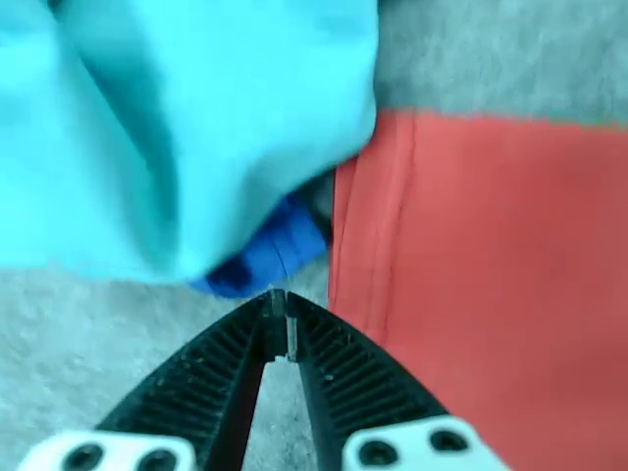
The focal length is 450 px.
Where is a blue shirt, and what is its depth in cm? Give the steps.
Location: (266, 259)
Edges: (227, 297), (314, 215)
Size in the image = √((314 - 227)² + (297 - 215)²) = 120 px
Actual size ≈ 3.9 cm
Distance = focal length · actual size / size in the image = 450 · 3.9 / 120 = 14.6 cm
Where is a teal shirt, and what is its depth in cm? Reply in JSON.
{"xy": [148, 129], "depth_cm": 10.3}
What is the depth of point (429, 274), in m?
0.156
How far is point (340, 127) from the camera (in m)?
0.107
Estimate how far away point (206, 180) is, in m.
0.105
